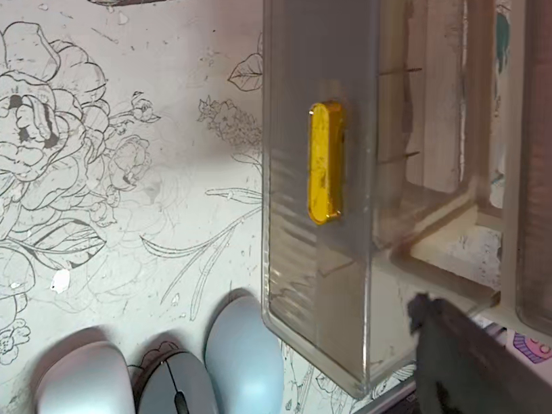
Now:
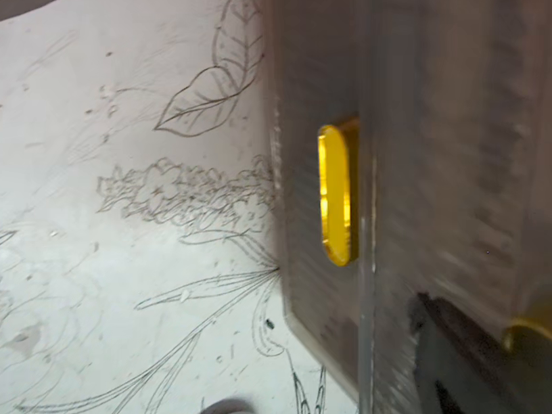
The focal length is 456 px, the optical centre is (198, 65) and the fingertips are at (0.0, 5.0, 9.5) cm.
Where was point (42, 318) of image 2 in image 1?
[162, 179]
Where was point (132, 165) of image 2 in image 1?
[215, 98]
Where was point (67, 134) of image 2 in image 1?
[190, 69]
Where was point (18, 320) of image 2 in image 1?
[152, 176]
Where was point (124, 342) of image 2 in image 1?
[196, 215]
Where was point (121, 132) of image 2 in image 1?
[213, 77]
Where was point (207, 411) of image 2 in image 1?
[233, 292]
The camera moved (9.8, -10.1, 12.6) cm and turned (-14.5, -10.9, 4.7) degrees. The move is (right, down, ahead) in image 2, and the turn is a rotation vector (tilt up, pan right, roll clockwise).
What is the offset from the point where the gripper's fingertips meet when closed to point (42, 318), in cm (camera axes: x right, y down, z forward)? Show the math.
Match in image 1: (162, 179)
Lens distortion: small
Without the rotation = (162, 179) rotated by (14.5, 10.9, -4.7) degrees = (254, 60)
Parallax in y = 60 - 318 = -258 px
Pixels from centre = 60 - 65 = -5 px
Depth = (focal length * move down - pixels from centre * move ahead) / parallax = (456 * (-10.1) - (-5) * 12.6) / (-258) = (-4605.6 - (-63)) / (-258) = -4542.6 / (-258) = 17.6 cm
Right of the camera: about -6.0 cm
Down from the camera: about 9.2 cm
From the fingertips = (right, down, depth) - fingertips = (-6.0, 9.2, 17.6) - (0.0, 5.0, 9.5) = (-6.0, 4.2, 8.1) cm
Between the fingers? no
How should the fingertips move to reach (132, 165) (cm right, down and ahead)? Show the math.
Match in image 1: (215, 98)
Lens distortion: small
Without the rotation = (215, 98) rotated by (14.5, 10.9, -4.7) degrees = (303, -25)
Parallax in y = -25 - 165 = -190 px
Pixels from centre = -25 - 65 = -90 px
Depth = (focal length * move down - pixels from centre * move ahead) / parallax = (456 * (-10.1) - (-90) * 12.6) / (-190) = (-4605.6 - (-1134)) / (-190) = -3471.6 / (-190) = 18.3 cm
Right of the camera: about -2.7 cm
Down from the camera: about 3.7 cm
From the fingertips = (right, down, depth) - fingertips = (-2.7, 3.7, 18.3) - (0.0, 5.0, 9.5) = (-2.7, -1.3, 8.8) cm
Between the fingers? no
